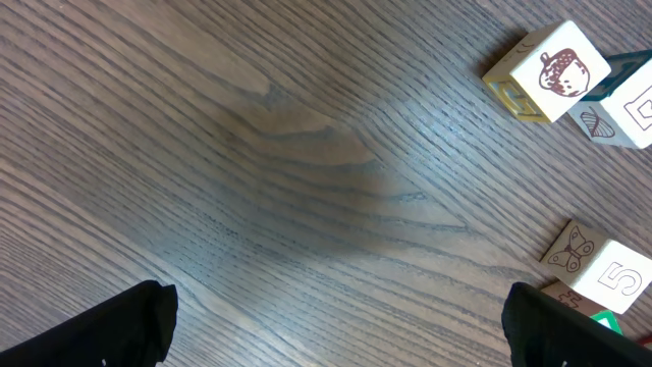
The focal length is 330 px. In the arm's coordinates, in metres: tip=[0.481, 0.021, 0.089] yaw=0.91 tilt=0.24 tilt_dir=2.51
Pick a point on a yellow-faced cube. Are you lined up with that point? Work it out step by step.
Yellow-faced cube: pixel (553, 67)
Spot straight below the gripper: (326, 208)
Offset right in the image: about 0.095 m
Offset up in the image: about 0.072 m
Image right, in the arm's axes = (cos(yaw), sin(yaw)) = (cos(0.91), sin(0.91)) = (0.614, 0.790)
Image up, in the arm's axes = (-sin(yaw), cos(yaw)) = (-0.790, 0.614)
Move = offset right * image right + offset up * image up = 0.095 * (0.614, 0.790) + 0.072 * (-0.790, 0.614) = (0.001, 0.119) m
Goal = tip + move = (0.481, 0.021) + (0.001, 0.119) = (0.482, 0.140) m
Distance to move = sqrt(0.001^2 + 0.119^2) = 0.119 m
Lined up (within 0.02 m)? 0.119 >= 0.02, so no
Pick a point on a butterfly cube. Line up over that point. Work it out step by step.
Butterfly cube: pixel (603, 269)
Spot straight below the gripper: (326, 208)
Offset right in the image: about 0.134 m
Offset up in the image: about -0.020 m
Image right, in the arm's axes = (cos(yaw), sin(yaw)) = (cos(0.91), sin(0.91)) = (0.614, 0.790)
Image up, in the arm's axes = (-sin(yaw), cos(yaw)) = (-0.790, 0.614)
Move = offset right * image right + offset up * image up = 0.134 * (0.614, 0.790) + (-0.020) * (-0.790, 0.614) = (0.098, 0.094) m
Goal = tip + move = (0.481, 0.021) + (0.098, 0.094) = (0.579, 0.115) m
Distance to move = sqrt(0.098^2 + 0.094^2) = 0.136 m
Lined up before moving (within 0.02 m)? 0.136 >= 0.02, so no
